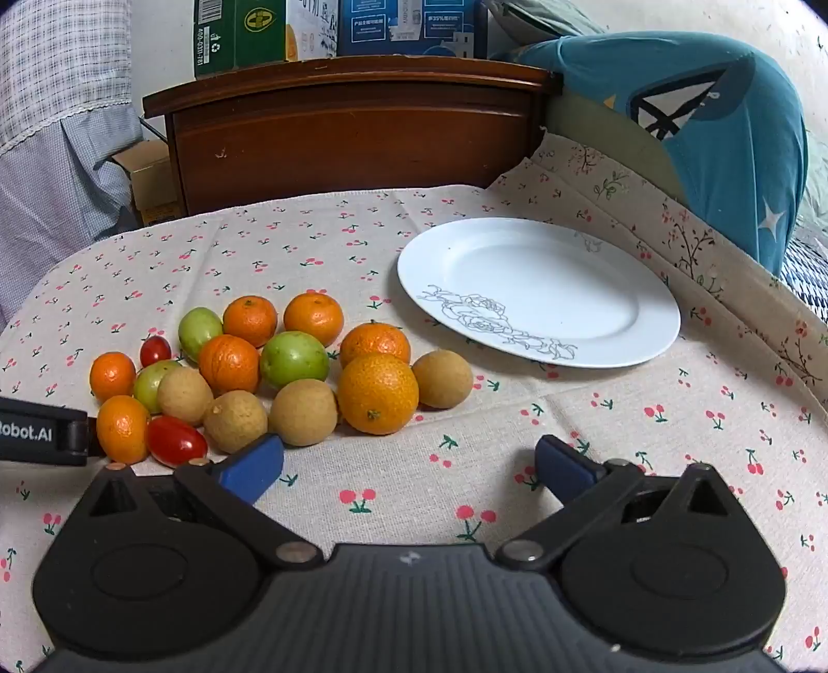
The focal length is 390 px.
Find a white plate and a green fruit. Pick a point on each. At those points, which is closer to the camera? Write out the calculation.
White plate: pixel (536, 290), depth ≈ 25.3 cm
Green fruit: pixel (291, 356), depth ≈ 16.4 cm
Depths: 16.4 < 25.3
Answer: green fruit
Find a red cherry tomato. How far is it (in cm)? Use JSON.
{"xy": [174, 442], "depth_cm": 13.2}
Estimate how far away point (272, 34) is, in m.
0.28
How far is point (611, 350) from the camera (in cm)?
18.9
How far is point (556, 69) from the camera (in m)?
0.34
